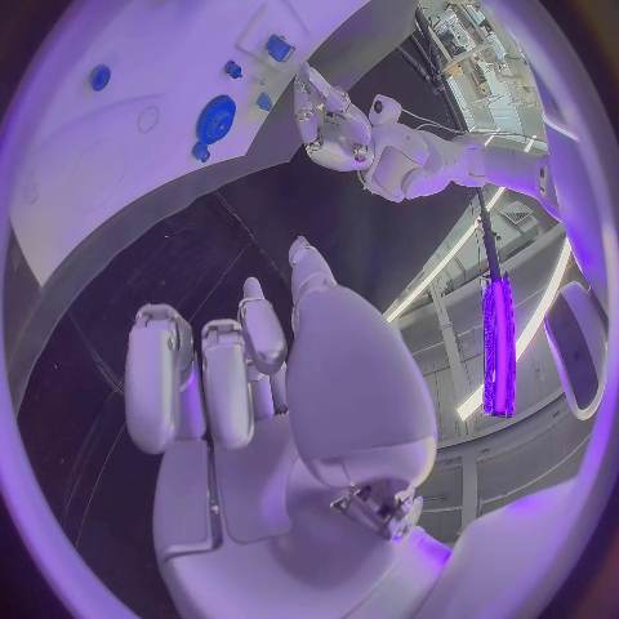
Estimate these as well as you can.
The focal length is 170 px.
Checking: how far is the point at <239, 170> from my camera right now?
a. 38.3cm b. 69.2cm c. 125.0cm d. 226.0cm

a

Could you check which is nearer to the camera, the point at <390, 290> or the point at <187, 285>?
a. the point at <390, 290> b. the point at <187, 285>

b

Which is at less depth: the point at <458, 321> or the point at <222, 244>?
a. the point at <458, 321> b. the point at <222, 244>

b

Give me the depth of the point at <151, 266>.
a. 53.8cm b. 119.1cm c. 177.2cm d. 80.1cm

a

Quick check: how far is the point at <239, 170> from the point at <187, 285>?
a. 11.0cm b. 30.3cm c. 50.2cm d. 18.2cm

c

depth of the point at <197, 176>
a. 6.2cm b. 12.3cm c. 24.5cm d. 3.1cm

c

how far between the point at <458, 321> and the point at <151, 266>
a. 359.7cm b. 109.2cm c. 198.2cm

a

